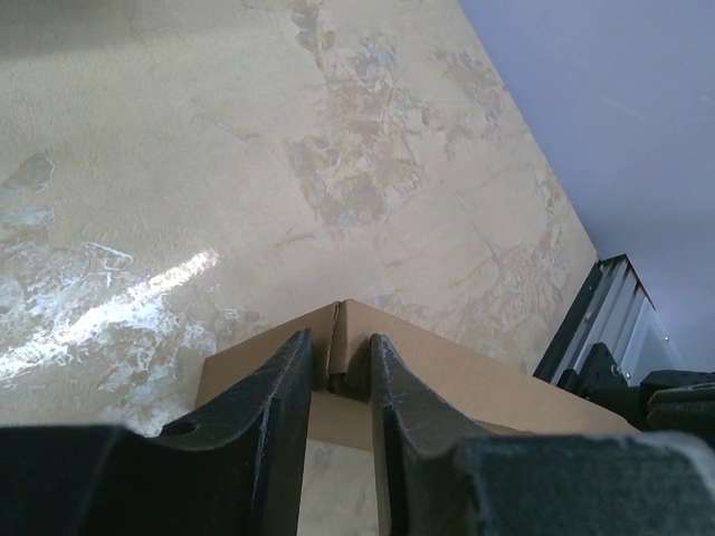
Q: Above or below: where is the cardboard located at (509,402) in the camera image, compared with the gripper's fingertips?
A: below
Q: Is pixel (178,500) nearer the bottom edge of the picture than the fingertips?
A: yes
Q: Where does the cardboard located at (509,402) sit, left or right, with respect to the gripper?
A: right
